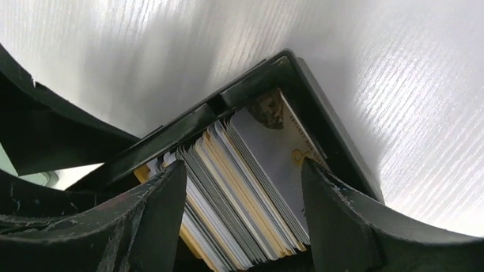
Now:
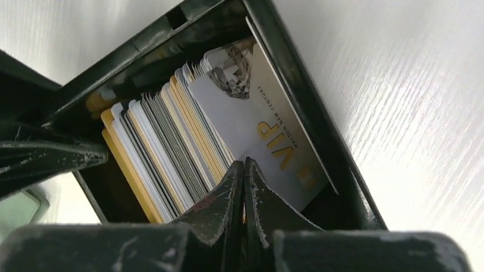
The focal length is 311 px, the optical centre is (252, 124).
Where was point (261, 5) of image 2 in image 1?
moved
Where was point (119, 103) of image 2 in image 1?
moved
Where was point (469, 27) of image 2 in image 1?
out of view
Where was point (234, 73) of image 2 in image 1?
moved
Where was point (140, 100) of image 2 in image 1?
moved
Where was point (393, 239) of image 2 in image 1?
on the gripper
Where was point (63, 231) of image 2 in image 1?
on the gripper
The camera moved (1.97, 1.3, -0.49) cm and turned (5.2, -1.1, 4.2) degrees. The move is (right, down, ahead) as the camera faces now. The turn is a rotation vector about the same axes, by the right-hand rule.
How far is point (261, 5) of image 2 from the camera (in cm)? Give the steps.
Same point in image 1: it moved, so can't triangulate
Depth ≈ 12.7 cm
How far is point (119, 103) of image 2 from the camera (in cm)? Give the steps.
Same point in image 1: it moved, so can't triangulate
Depth ≈ 17.3 cm
